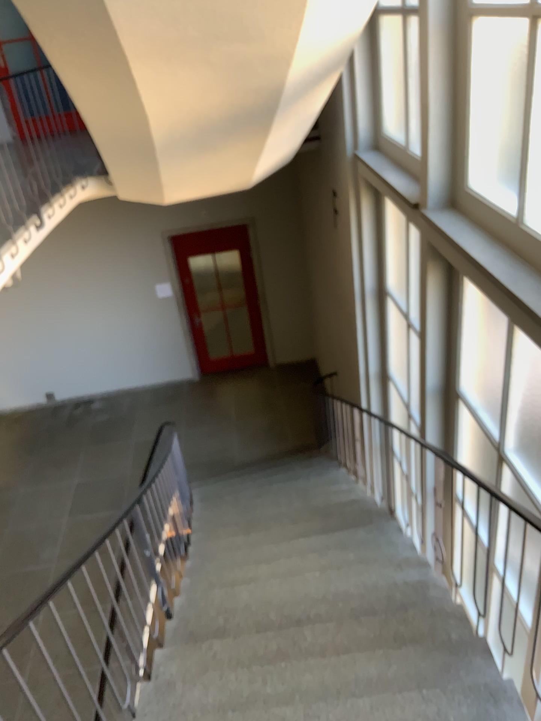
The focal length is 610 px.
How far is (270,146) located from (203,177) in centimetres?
65

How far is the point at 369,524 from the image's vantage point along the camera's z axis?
4.73 m

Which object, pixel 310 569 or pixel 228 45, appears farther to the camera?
pixel 310 569

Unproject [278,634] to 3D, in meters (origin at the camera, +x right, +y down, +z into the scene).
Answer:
(0.05, 1.46, 3.14)

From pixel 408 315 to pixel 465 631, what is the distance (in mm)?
2285

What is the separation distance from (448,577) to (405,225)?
241cm

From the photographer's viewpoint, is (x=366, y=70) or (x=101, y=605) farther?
(x=366, y=70)

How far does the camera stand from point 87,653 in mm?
2244

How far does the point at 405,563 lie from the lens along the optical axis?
3877 millimetres

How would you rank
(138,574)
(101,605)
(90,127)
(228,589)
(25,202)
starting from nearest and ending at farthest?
(101,605), (138,574), (90,127), (228,589), (25,202)

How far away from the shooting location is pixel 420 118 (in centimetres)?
320

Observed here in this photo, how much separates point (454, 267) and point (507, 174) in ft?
2.31

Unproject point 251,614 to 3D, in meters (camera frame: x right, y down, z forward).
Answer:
(-0.10, 1.48, 3.42)

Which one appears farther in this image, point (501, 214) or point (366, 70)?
point (366, 70)

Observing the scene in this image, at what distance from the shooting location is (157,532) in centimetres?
349

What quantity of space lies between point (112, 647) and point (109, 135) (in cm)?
281

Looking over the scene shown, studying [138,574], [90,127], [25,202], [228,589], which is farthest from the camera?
[25,202]

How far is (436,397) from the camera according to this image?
3965 millimetres

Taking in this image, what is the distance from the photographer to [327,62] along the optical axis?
3242 millimetres

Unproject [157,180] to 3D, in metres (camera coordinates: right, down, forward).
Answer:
(-0.85, -1.31, 4.60)

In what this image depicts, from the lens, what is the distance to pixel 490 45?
2.78 m

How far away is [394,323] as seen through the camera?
4930mm

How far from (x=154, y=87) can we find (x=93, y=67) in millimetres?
297
